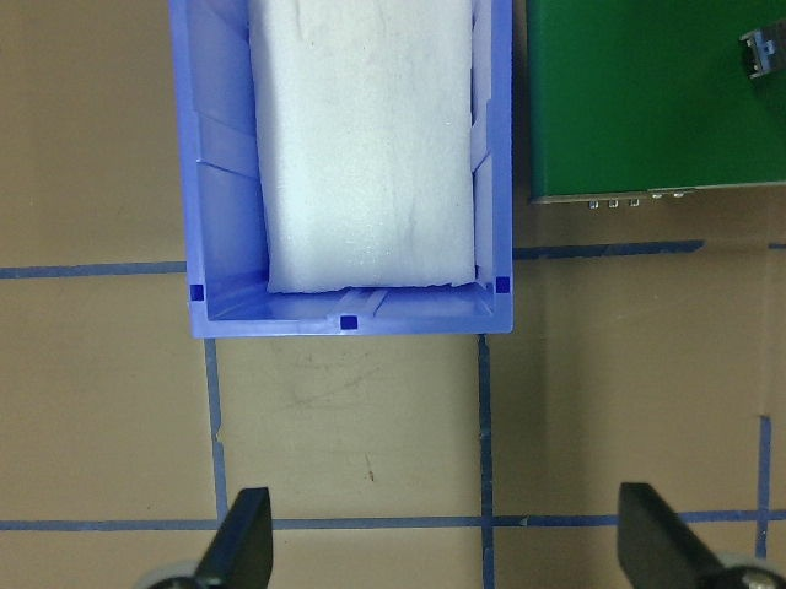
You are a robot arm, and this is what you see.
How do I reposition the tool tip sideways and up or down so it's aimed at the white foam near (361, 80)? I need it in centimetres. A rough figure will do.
4 centimetres left; 19 centimetres up

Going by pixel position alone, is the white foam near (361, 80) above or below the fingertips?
Above

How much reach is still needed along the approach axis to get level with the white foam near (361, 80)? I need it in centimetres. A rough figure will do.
About 30 centimetres

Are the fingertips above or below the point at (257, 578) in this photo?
Above

